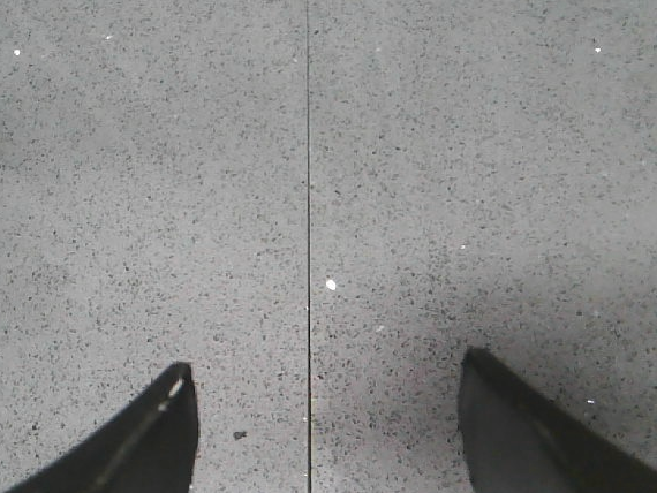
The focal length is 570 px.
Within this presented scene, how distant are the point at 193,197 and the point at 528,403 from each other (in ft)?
1.051

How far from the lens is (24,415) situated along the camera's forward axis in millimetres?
343

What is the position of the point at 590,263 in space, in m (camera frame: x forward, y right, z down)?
(0.334, 0.152, 0.010)

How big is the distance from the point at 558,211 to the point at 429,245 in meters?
0.080

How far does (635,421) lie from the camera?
303mm

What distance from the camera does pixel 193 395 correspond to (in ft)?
0.351

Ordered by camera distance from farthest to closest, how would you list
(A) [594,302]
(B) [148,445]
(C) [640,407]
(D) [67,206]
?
(D) [67,206], (A) [594,302], (C) [640,407], (B) [148,445]

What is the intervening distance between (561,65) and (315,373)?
259mm

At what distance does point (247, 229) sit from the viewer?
1.207 ft

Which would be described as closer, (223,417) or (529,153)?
(223,417)

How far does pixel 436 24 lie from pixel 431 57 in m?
0.028

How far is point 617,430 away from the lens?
0.993 ft

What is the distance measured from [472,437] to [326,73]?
1.104 ft

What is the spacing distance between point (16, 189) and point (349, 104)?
0.241 meters

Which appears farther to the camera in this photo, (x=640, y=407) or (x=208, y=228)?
(x=208, y=228)

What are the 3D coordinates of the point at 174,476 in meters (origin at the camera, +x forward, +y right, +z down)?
(0.096, -0.026, 0.039)

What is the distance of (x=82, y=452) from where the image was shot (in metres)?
0.080

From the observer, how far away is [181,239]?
1.218ft

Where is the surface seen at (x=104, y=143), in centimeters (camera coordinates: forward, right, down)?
(40.5, -16.0, -7.3)

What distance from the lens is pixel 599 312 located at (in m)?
0.324

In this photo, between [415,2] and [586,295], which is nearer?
[586,295]

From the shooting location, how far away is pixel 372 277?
1.139ft

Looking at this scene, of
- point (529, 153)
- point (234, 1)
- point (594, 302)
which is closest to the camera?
point (594, 302)
